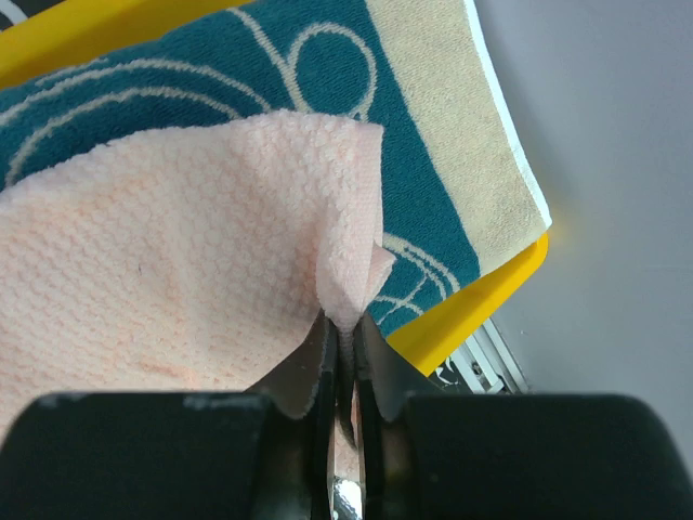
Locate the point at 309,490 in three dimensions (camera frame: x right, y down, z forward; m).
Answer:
(-0.007, 0.037, 0.070)

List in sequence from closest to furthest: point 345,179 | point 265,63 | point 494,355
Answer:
point 345,179 < point 265,63 < point 494,355

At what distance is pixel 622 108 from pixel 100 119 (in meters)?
0.221

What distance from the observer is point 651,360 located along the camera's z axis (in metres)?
0.285

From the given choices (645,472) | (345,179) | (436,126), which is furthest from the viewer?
(436,126)

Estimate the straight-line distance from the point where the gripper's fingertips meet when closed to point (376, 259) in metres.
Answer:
0.025

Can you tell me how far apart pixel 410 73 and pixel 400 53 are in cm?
1.1

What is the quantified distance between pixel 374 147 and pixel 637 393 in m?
0.308

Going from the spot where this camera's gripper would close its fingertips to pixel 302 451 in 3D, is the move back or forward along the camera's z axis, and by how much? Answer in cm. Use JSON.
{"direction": "back", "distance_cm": 8.9}

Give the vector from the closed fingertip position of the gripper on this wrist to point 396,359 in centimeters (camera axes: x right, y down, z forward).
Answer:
(1.2, 0.2, -5.1)

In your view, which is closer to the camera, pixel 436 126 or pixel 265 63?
pixel 265 63

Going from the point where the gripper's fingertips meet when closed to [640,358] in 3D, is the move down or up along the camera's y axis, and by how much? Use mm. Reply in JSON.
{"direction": "down", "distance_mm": 46}

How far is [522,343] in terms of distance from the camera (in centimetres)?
40.2

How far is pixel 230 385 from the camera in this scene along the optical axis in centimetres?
15.8

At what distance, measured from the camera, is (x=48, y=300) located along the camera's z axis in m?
0.134

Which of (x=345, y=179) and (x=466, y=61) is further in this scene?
(x=466, y=61)

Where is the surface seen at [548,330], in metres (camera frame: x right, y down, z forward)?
(0.167, 0.056, 0.357)

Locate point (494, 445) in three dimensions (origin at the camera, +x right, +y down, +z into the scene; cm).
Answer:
(1.1, 1.4, 3.2)

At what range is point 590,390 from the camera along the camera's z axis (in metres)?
0.365

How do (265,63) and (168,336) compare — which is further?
(265,63)

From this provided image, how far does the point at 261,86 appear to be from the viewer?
183mm

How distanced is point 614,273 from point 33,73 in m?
0.313

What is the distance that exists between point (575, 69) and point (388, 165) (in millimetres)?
98

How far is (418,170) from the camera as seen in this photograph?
22.4cm

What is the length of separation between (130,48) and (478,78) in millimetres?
164

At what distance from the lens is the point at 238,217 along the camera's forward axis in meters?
0.145

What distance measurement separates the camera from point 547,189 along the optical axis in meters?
0.257
